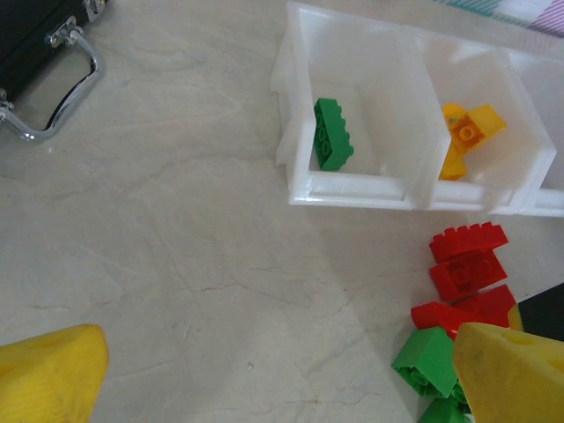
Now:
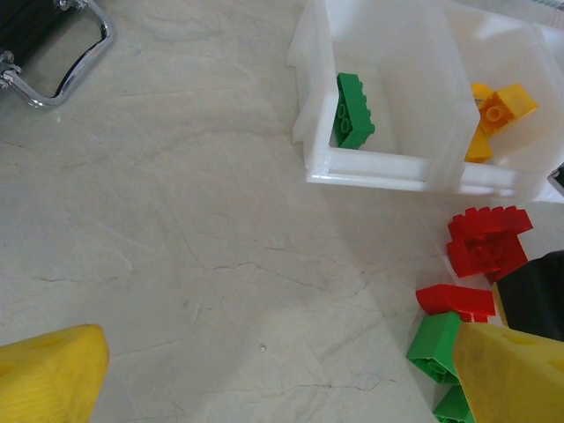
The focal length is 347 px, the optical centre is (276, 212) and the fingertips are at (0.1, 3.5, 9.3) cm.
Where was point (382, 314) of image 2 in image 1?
[365, 329]
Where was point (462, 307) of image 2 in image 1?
[443, 322]
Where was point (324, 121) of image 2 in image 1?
[304, 145]
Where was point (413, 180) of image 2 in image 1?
[392, 199]
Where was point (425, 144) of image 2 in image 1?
[401, 164]
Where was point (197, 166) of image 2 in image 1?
[184, 191]
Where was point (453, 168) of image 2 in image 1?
[429, 187]
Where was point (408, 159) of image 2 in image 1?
[386, 180]
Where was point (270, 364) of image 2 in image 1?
[257, 382]
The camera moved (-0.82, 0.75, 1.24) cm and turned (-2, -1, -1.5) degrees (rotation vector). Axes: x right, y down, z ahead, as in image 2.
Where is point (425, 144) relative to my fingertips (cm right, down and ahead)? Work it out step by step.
Match in image 1: (401, 164)
Lens distortion: small
Corrected for the turn = (401, 164) rotated by (2, 1, 1.5) degrees = (410, 155)
Parallax in x = 410 - 425 = -15 px
Pixels from centre = 410 - 276 = 134 px
Depth = (focal length * move right - pixels from centre * move ahead) / parallax = (347 * (-0.82) - 134 * 1.24) / (-15) = (-284.54 - 166.16) / (-15) = -450.7 / (-15) = 30.0 cm
Right of the camera = (x - centre x) * depth / focal length = (425 - 276) * 30.0 / 347 = 12.9 cm
Down from the camera = (y - centre y) * depth / focal length = (144 - 212) * 30.0 / 347 = -5.9 cm
From the fingertips = (right, down, depth) - fingertips = (12.9, -5.9, 30.0) - (0.1, 3.5, 9.3) = (12.8, -9.4, 20.7) cm
Would closing now pinch that exact spot? no
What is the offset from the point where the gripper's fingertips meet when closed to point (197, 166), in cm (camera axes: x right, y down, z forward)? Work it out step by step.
Match in image 1: (184, 191)
Lens distortion: small
Corrected for the turn = (184, 191) rotated by (2, 1, 1.5) degrees = (191, 177)
Parallax in y = 177 - 166 = 11 px
Pixels from centre = 177 - 212 = -35 px
Depth = (focal length * move down - pixels from centre * move ahead) / parallax = (347 * 0.75 - (-35) * 1.24) / 11 = (260.25 - (-43.4)) / 11 = 303.65 / 11 = 27.6 cm
Right of the camera = (x - centre x) * depth / focal length = (197 - 276) * 27.6 / 347 = -6.3 cm
Down from the camera = (y - centre y) * depth / focal length = (166 - 212) * 27.6 / 347 = -3.7 cm
From the fingertips = (right, down, depth) - fingertips = (-6.3, -3.7, 27.6) - (0.1, 3.5, 9.3) = (-6.4, -7.2, 18.3) cm
Would closing now pinch that exact spot? no
